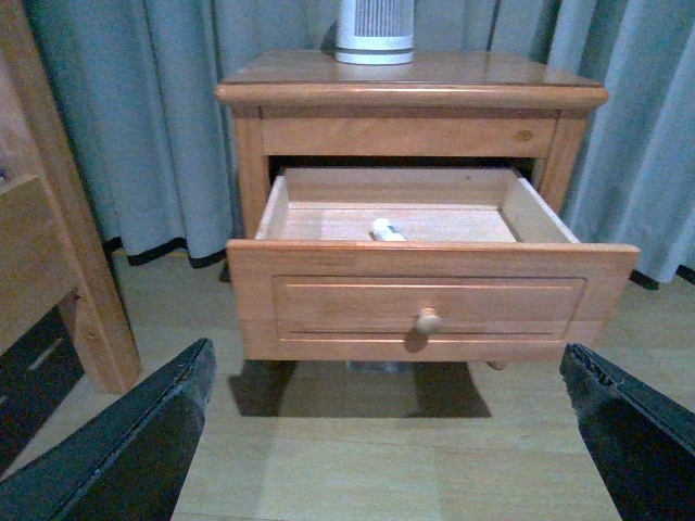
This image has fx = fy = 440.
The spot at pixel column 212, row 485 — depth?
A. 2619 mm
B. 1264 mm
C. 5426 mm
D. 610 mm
D. 610 mm
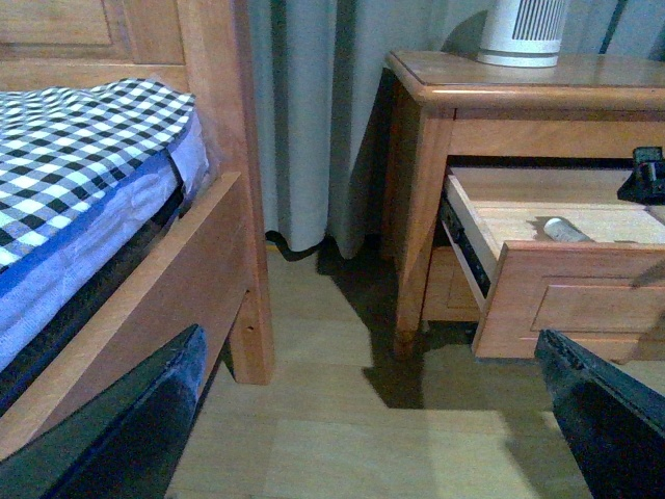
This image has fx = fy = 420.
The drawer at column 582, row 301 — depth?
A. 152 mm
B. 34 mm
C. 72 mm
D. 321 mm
D. 321 mm
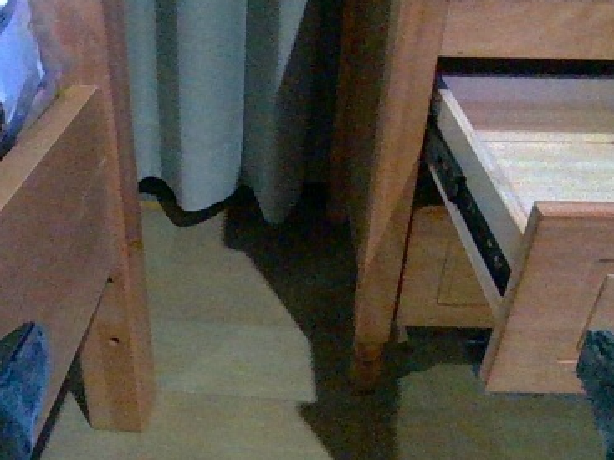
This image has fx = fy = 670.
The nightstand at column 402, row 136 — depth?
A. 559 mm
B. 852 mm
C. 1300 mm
A. 559 mm
